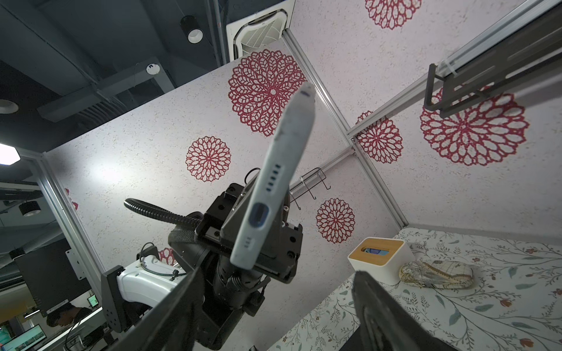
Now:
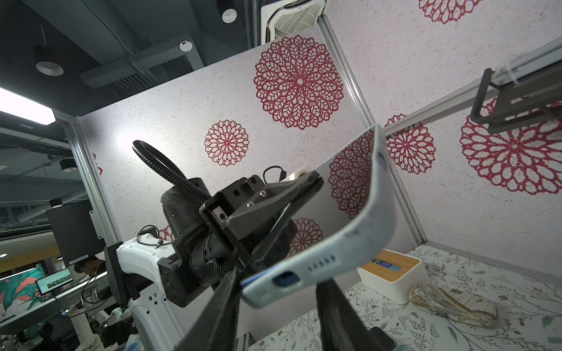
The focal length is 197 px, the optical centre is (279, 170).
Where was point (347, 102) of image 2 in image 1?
[319, 106]
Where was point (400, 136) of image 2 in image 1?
[371, 131]
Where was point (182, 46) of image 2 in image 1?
[149, 69]
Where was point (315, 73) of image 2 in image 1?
[286, 82]
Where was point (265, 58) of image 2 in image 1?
[237, 73]
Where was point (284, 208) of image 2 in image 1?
moved
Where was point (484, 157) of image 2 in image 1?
[442, 139]
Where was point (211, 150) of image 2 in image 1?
[193, 168]
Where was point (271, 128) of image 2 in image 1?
[251, 138]
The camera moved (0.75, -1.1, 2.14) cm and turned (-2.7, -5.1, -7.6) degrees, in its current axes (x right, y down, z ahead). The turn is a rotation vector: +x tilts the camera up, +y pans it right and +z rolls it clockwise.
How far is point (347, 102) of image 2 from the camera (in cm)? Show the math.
Match in image 1: (319, 106)
Lens distortion: small
Without the rotation = (319, 106) rotated by (2.7, 5.1, 7.6) degrees = (348, 101)
Disparity in x = 348 - 347 = 1 px, too small to triangulate
Depth ~ 82.6 cm
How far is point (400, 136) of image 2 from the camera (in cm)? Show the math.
Match in image 1: (371, 131)
Lens distortion: small
Without the rotation = (371, 131) rotated by (2.7, 5.1, 7.6) degrees = (400, 134)
Disparity in y = 134 - 136 = -2 px, too small to triangulate
Depth ~ 69.6 cm
